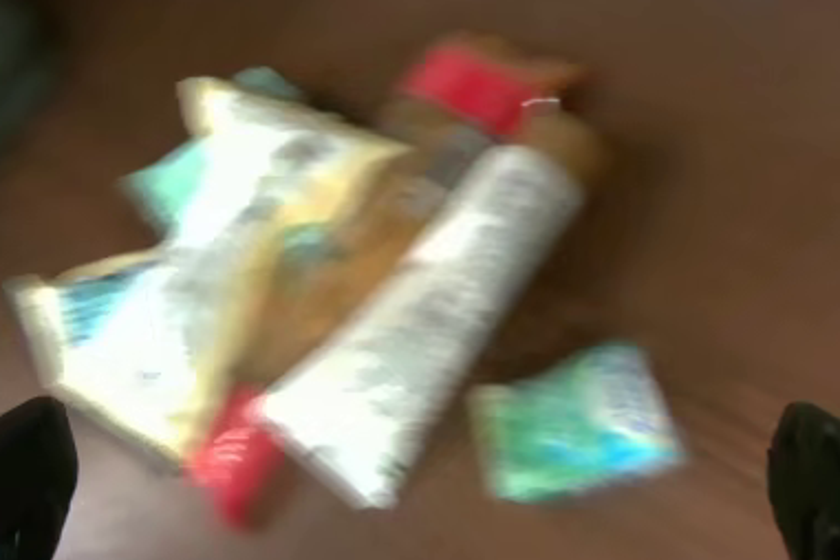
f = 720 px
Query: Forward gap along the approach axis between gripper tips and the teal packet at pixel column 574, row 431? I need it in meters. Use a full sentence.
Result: Moving straight along its axis, the tool tip reaches the level of the teal packet at pixel column 574, row 431 after 0.162 meters.
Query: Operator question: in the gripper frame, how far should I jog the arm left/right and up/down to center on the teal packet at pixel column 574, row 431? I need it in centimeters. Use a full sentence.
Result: Move the gripper 6.6 centimeters to the right and 15.6 centimeters down.
